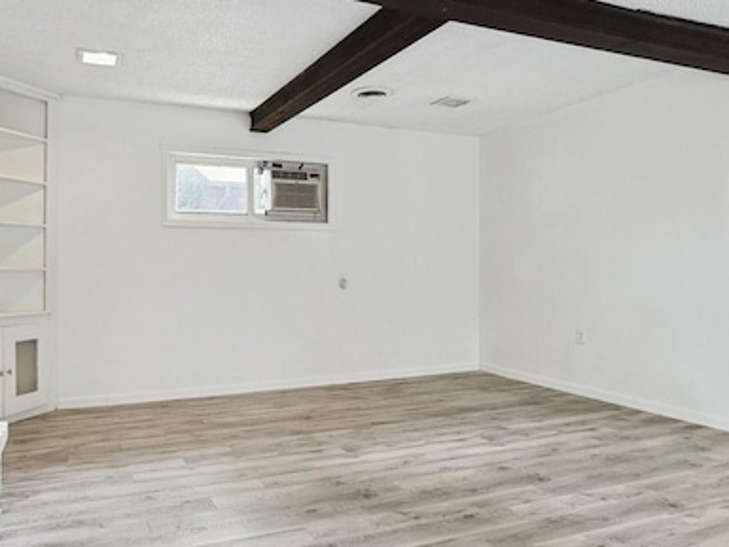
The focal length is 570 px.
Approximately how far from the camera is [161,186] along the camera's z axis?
440 cm

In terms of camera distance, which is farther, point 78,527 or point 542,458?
point 542,458

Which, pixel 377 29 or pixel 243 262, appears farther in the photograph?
pixel 243 262

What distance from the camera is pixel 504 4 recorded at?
2684 millimetres

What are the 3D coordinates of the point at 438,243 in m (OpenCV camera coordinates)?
(0.70, -0.30, 5.79)

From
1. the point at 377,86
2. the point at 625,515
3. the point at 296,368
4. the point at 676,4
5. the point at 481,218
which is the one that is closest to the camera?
the point at 625,515

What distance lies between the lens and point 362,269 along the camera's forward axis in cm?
536

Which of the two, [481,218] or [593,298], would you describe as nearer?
[593,298]

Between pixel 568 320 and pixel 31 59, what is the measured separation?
455cm

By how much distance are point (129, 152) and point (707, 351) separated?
172 inches

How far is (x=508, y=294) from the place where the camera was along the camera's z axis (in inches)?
225

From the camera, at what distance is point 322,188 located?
5179 millimetres

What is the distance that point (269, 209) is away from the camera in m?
4.91

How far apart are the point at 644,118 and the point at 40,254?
4.55 meters

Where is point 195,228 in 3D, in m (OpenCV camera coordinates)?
(-1.40, -0.38, 4.56)

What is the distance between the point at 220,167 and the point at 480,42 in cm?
234

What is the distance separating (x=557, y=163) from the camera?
17.0 ft

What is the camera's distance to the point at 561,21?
2.87 metres

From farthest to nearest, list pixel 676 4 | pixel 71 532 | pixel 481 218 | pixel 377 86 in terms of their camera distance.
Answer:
pixel 481 218
pixel 377 86
pixel 676 4
pixel 71 532

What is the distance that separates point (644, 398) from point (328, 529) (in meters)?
3.13

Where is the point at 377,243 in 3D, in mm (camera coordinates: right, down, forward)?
(100, -289, 5438)

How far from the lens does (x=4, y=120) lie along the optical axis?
12.3ft

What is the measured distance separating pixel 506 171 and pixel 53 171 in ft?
13.3
